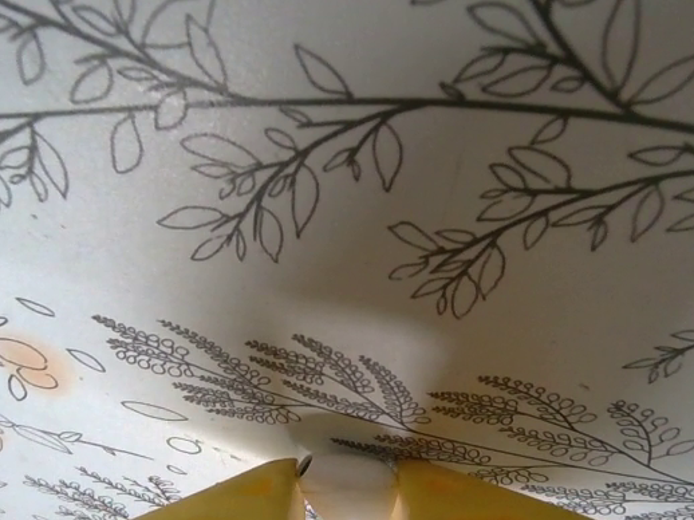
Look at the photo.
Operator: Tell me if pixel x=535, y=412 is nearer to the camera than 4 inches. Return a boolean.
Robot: true
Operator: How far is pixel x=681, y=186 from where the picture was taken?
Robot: Along the camera's viewing axis, pixel x=681, y=186 is 1.9 inches out.
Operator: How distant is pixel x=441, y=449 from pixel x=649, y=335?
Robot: As the crow flies, pixel x=649, y=335 to pixel x=441, y=449 is 1.5 inches.
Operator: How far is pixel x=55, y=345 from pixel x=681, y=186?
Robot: The actual distance between pixel x=55, y=345 and pixel x=681, y=186 is close to 3.3 inches.
